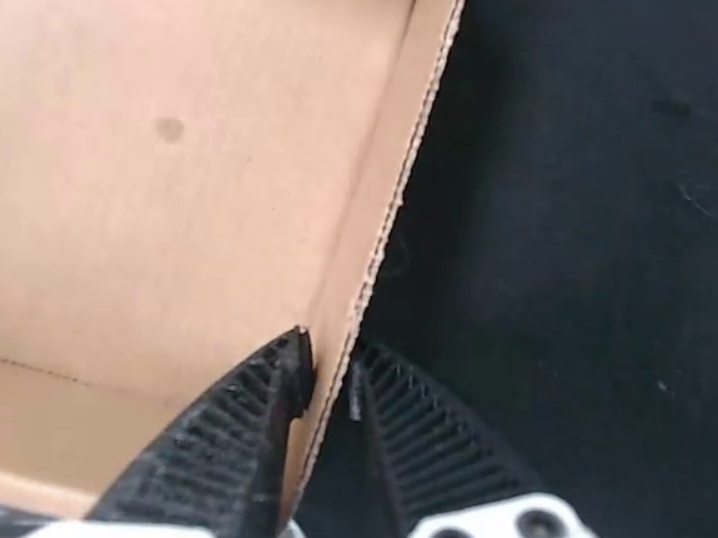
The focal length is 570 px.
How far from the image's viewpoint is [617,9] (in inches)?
6.78

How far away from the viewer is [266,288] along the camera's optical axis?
167 millimetres

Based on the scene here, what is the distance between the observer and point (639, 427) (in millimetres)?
170

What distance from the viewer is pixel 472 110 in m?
0.168

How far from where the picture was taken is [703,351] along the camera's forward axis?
0.173 meters

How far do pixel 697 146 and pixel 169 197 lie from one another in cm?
16.0

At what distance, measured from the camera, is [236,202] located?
0.166 m

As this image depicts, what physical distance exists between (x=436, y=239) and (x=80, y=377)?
0.111 m

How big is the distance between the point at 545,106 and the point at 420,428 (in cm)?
11.1

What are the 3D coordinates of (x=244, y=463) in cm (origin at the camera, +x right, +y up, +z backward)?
(-1.9, -3.2, -9.4)

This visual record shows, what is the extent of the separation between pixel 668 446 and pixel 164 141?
0.574 feet

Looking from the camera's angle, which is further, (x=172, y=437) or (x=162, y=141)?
(x=162, y=141)

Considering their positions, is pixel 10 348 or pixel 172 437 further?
pixel 10 348

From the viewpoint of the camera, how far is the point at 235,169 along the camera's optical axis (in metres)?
0.166

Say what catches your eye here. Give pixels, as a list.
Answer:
- box wall (385,230)

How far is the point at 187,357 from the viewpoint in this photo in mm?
167

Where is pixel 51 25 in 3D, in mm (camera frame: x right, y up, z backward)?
(-86, 68, -160)
